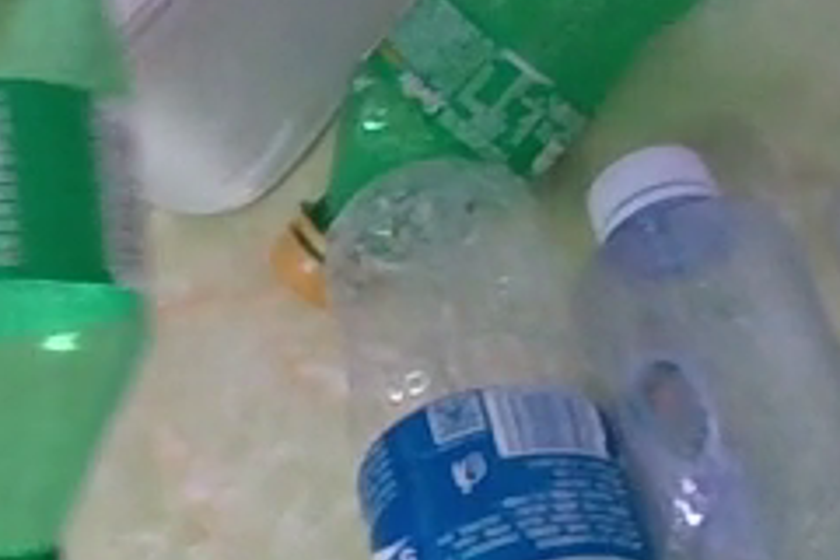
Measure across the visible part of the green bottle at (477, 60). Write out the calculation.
True span ≈ 5.7 cm
Endpoints: (412, 7), (572, 138)
Apparent span = √((572 - 412)² + (138 - 7)²) = 207 px
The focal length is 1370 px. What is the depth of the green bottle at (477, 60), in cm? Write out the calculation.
Distance = focal length × true span / apparent span = 1370 × 5.7 / 207 = 37.7 cm
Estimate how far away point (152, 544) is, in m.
0.42
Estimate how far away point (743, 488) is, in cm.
28.5
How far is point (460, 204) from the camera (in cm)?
34.6
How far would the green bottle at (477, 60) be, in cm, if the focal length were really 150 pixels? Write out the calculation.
Distance = focal length × true span / apparent span = 150 × 5.7 / 207 = 4.1 cm
